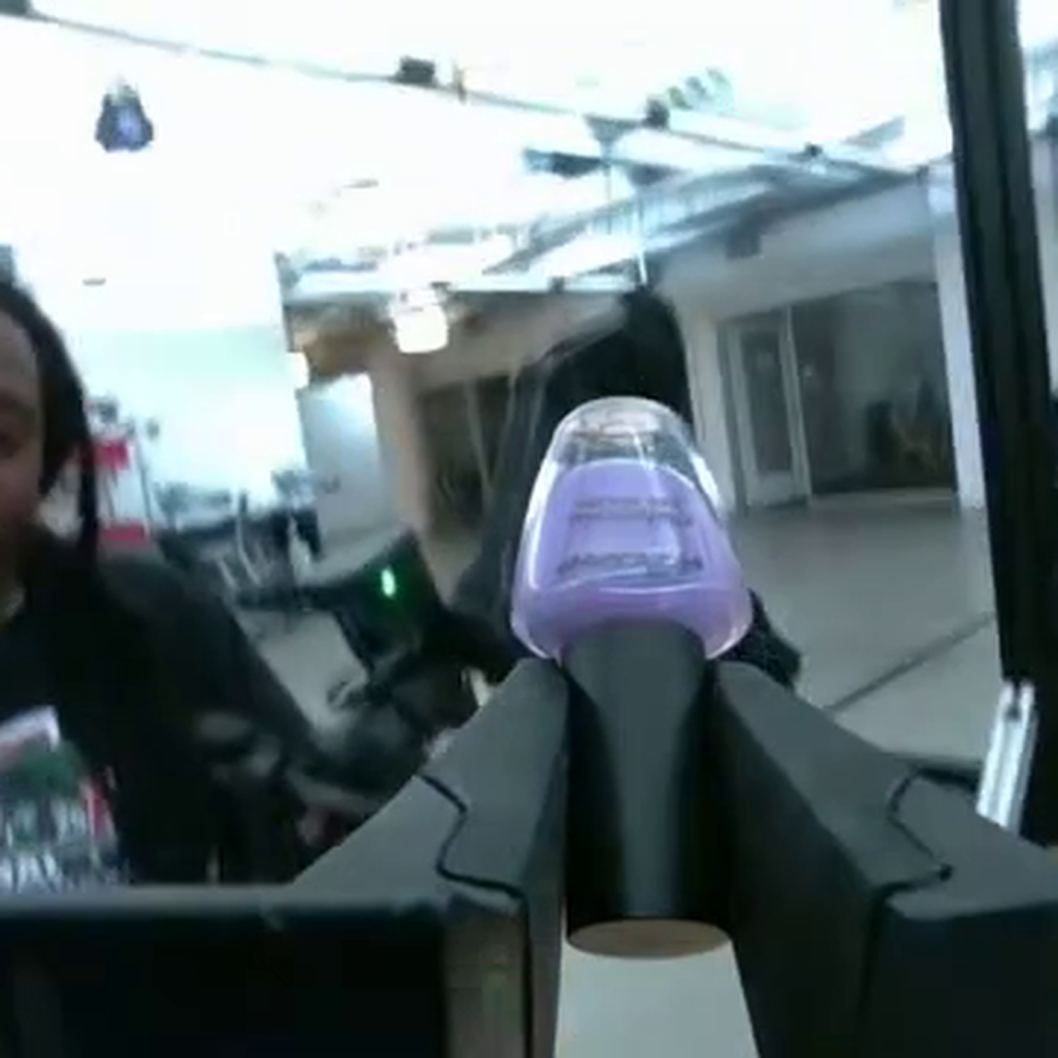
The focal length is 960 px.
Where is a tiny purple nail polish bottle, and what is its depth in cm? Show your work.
Location: (618, 530)
Edges: (604, 954), (648, 400)
Apparent size = √((648 − 604)² + (954 − 400)²) = 556 px
Physical size ≈ 6.2 cm
Depth = focal length × physical size ÷ apparent size = 960 × 6.2 ÷ 556 = 10.7 cm
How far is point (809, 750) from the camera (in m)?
0.08
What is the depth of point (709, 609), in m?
0.10
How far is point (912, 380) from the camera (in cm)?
480.5
